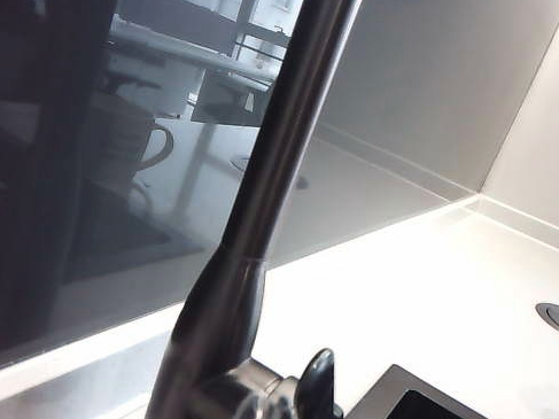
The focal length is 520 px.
Input: In this image, which is closer: the spot at (184, 208) or the spot at (87, 264)? Reply in plain English.
Output: Of the two, the spot at (184, 208) and the spot at (87, 264), the one nearest the camera is the spot at (87, 264).
Input: How much distance lies between the spot at (71, 162) and the spot at (301, 243), point to point? Reply in plain English.
Output: The Euclidean distance from the spot at (71, 162) to the spot at (301, 243) measures 31.6cm.
Input: What's the camera depth reading for the spot at (103, 350)? Reply in plain English.
Output: The photo places the spot at (103, 350) at a depth of 30.5cm.
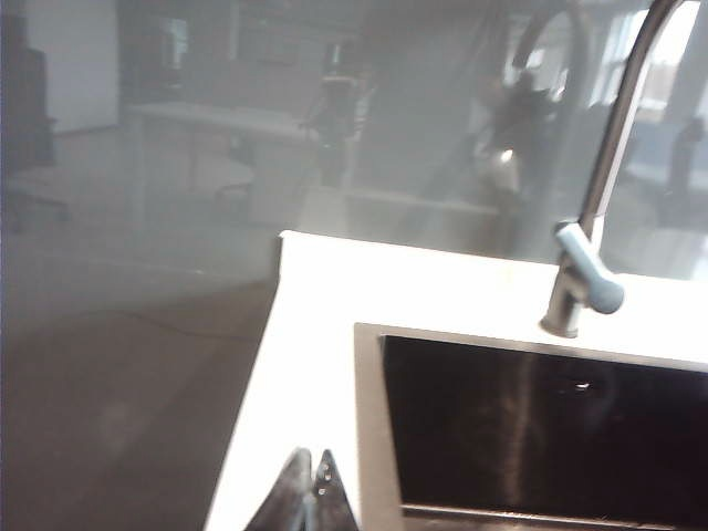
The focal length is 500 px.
Input: In this image, which is closer: the spot at (361, 354) or the spot at (135, 85)? Reply in plain English.
Output: Of the two, the spot at (361, 354) and the spot at (135, 85), the one nearest the camera is the spot at (361, 354).
Input: How much distance lies between the spot at (458, 486) and the spot at (135, 85), point to point? Reply in plain English.
Output: The Euclidean distance from the spot at (458, 486) to the spot at (135, 85) measures 56.0cm.
Input: What's the camera depth reading for the spot at (397, 104)? Reply in plain English.
Output: The photo places the spot at (397, 104) at a depth of 57.9cm.
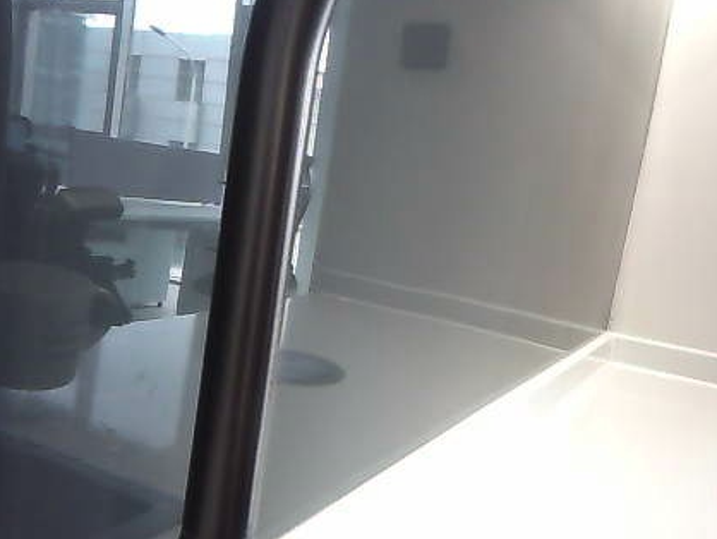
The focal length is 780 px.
Input: In this image, which is closer: the spot at (237, 139) or the spot at (90, 278)? Reply in plain English.
Output: Of the two, the spot at (237, 139) and the spot at (90, 278), the one nearest the camera is the spot at (237, 139).
Input: How much distance lies between the spot at (237, 139) and the spot at (429, 359), point to point? Reply in plain English.
Output: The Euclidean distance from the spot at (237, 139) to the spot at (429, 359) measures 44.3cm.
Input: What's the camera depth reading for the spot at (429, 359)? Reply in plain English.
Output: The photo places the spot at (429, 359) at a depth of 65.6cm.
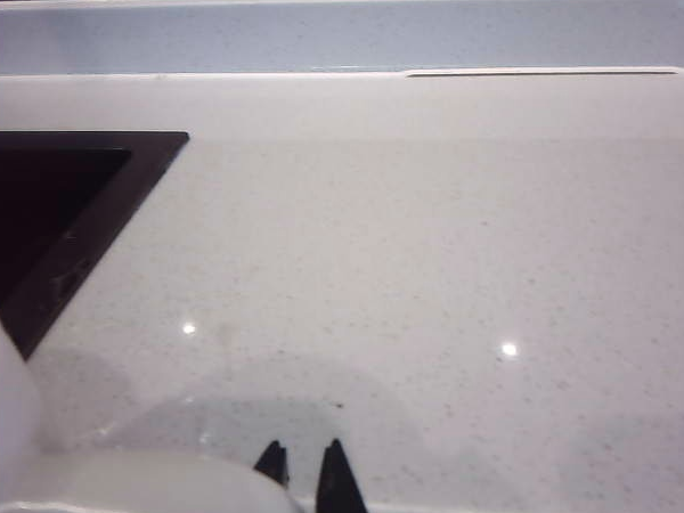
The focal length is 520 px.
Input: In this image, which is closer: the spot at (310, 80) or the spot at (146, 388)? Reply in plain English.
Output: Of the two, the spot at (310, 80) and the spot at (146, 388), the one nearest the camera is the spot at (146, 388).
Input: How much distance lies between the spot at (146, 388) and the spot at (168, 309), point to point? Reply in plain English.
Output: The Euclidean distance from the spot at (146, 388) to the spot at (168, 309) measures 3.7cm.
Input: What's the camera depth reading for the spot at (573, 350)? Reply in plain English.
Output: The photo places the spot at (573, 350) at a depth of 17.5cm.
